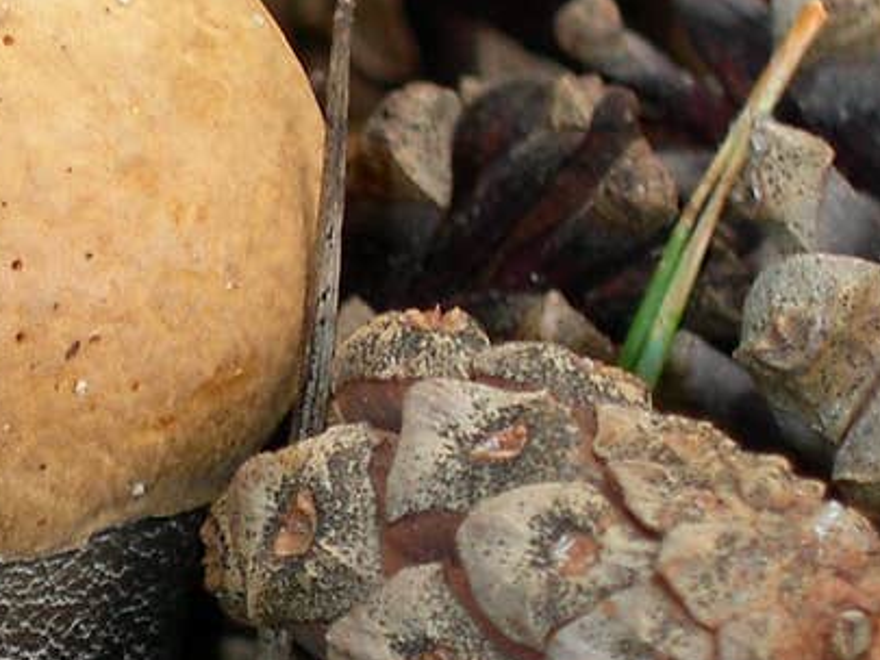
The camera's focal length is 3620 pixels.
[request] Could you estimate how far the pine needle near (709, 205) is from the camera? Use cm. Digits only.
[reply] 18.8
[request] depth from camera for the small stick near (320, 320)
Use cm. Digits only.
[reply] 18.0
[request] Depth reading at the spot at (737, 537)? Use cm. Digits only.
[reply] 16.8
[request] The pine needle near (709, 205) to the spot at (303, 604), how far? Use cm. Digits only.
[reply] 3.4
